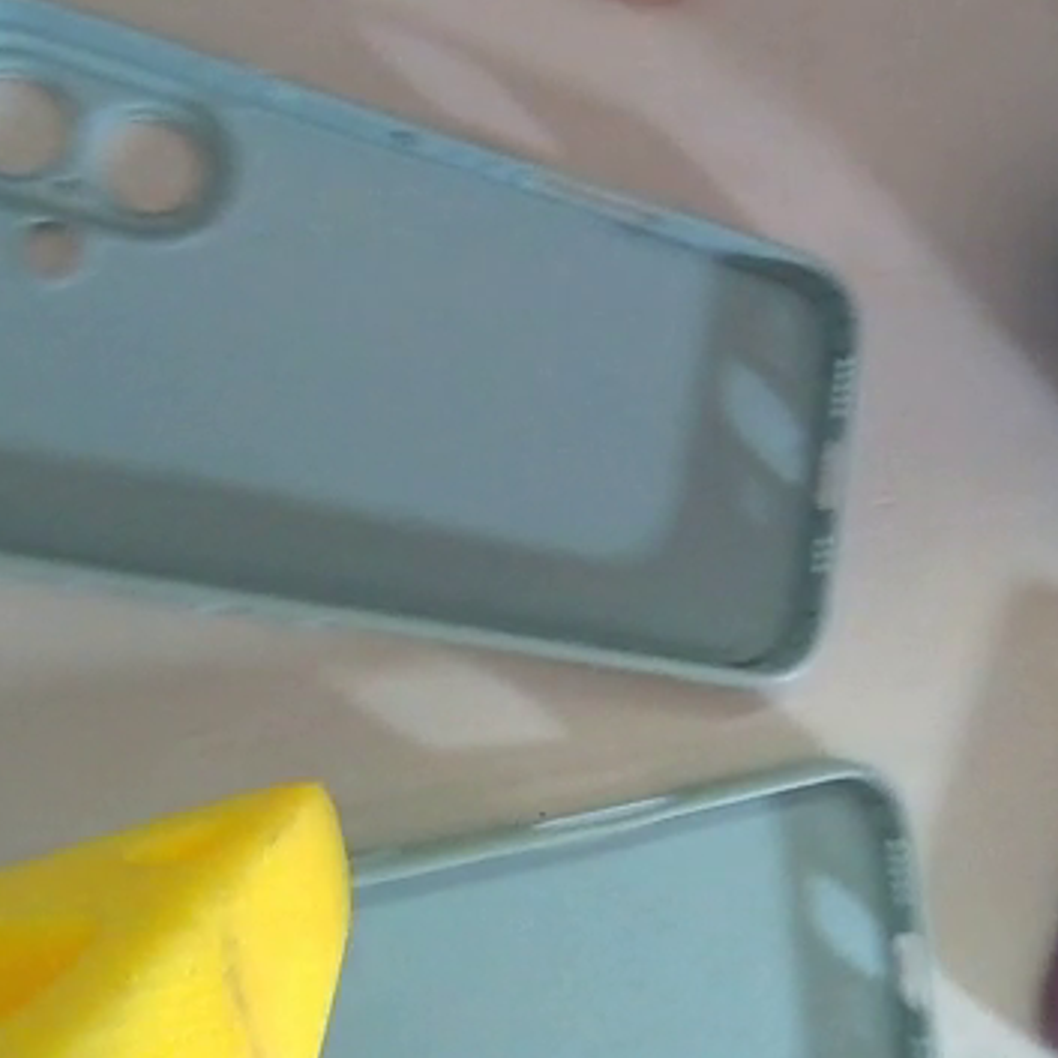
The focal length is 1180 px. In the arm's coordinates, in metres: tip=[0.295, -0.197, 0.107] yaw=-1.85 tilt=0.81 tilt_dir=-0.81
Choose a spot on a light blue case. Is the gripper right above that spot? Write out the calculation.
Light blue case: pixel (313, 346)
Spot straight below the gripper: (432, 768)
Gap right in the picture ~ -0.021 m
Gap up in the picture ~ 0.060 m
Picture right, in the arm's axes = (cos(yaw), sin(yaw)) = (cos(-1.85), sin(-1.85)) = (-0.276, -0.961)
Picture up, in the arm's axes = (-sin(yaw), cos(yaw)) = (0.961, -0.276)
Move = gap right * picture right + gap up * picture up = -0.021 * (-0.276, -0.961) + 0.060 * (0.961, -0.276) = (0.063, 0.004) m
Target = tip + move = (0.295, -0.197) + (0.063, 0.004) = (0.358, -0.193) m
Distance to move = sqrt(0.063**2 + 0.004**2) = 0.063 m
Lined up (within 0.02 m)? 0.063 >= 0.02, so no
